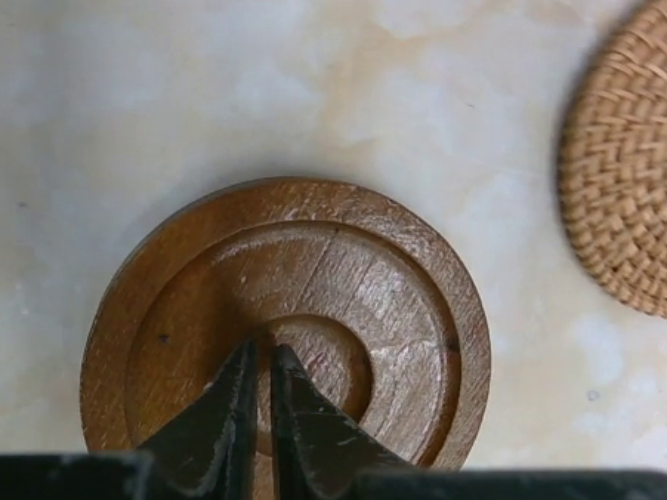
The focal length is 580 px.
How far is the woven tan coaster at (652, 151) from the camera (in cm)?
16.1
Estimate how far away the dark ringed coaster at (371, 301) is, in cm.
15.1
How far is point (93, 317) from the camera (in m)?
0.147
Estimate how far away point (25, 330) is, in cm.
14.5
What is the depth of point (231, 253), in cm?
14.3
